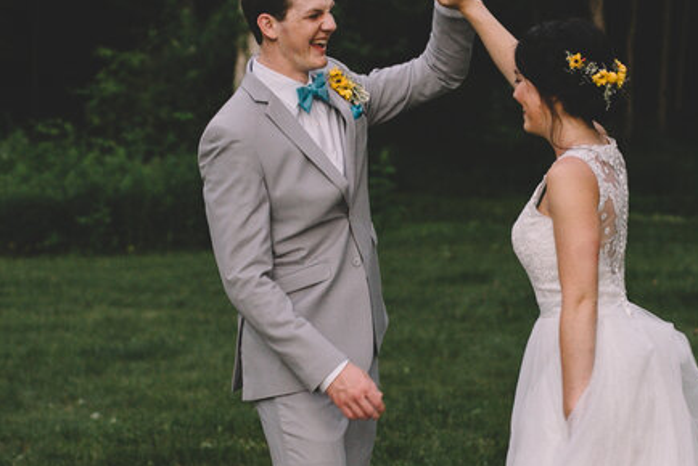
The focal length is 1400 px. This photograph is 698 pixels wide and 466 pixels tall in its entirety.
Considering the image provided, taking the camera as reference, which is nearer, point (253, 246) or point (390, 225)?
point (253, 246)

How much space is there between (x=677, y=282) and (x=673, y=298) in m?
0.77

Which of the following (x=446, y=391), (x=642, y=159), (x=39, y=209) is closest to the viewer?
(x=446, y=391)

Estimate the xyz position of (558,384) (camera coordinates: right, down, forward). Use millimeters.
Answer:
(682, 493, 4501)

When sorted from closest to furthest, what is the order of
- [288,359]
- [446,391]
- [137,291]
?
[288,359] < [446,391] < [137,291]

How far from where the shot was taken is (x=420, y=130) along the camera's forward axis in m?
37.2

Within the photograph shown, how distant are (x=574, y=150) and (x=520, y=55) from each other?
1.22ft

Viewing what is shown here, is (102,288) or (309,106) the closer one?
(309,106)

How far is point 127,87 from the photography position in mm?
24497

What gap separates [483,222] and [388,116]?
16866 mm

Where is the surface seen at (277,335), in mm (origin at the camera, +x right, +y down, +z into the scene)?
(-224, 323, 4434)

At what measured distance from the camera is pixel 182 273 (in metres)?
16.4

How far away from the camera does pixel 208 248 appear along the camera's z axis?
19.4 m

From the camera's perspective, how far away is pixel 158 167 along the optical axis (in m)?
20.3

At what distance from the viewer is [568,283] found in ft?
14.3

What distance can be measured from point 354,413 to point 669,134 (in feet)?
117

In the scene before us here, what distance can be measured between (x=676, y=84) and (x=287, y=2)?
42.5 m

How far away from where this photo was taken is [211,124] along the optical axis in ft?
15.1

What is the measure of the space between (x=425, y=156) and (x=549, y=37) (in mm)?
31485

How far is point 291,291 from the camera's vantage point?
4708 millimetres

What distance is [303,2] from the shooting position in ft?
15.5

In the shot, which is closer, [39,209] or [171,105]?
[39,209]

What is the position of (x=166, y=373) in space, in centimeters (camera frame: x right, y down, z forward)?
(-140, 109, 1090)
